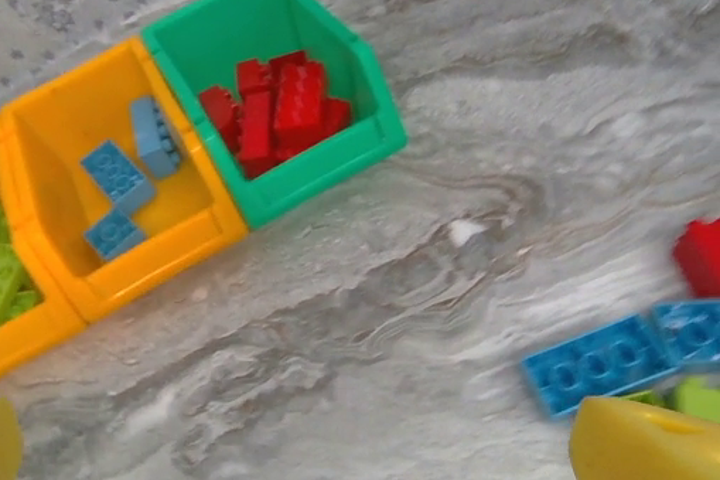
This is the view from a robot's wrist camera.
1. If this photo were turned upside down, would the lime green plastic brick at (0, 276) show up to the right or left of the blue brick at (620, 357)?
right
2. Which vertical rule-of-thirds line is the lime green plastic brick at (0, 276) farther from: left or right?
right
